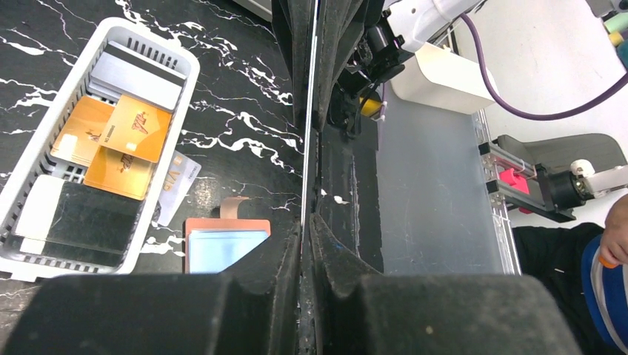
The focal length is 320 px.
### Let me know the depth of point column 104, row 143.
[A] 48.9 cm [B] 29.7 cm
[B] 29.7 cm

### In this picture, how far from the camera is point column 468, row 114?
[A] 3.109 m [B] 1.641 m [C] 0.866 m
[C] 0.866 m

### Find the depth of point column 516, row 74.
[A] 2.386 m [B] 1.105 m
[A] 2.386 m

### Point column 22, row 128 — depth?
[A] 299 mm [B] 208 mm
[A] 299 mm

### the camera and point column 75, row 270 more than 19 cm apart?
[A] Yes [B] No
[A] Yes

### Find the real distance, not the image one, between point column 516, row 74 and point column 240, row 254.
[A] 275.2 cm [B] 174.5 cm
[A] 275.2 cm

